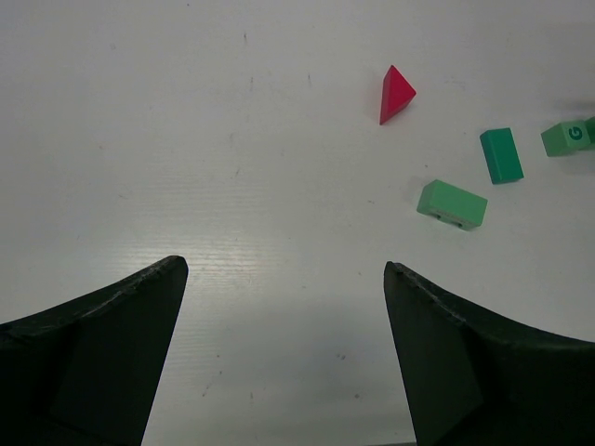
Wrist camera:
Q: From the viewpoint of someone facing the lens, which side is the notched green block at pixel column 567, row 138 on when compared to the long green block at pixel column 456, row 206, left or right?
A: left
Q: If a plate must go to the left of both the notched green block at pixel column 567, row 138 and the long green block at pixel column 456, row 206 in the image, which one must it go beside, the notched green block at pixel column 567, row 138 or the long green block at pixel column 456, row 206?
A: the long green block
Q: Sorting the long green block at pixel column 456, row 206 and the notched green block at pixel column 567, row 138 by pixel row counted from the top, smallest first, which ends up first in the list: the notched green block at pixel column 567, row 138 or the long green block at pixel column 456, row 206?
A: the notched green block
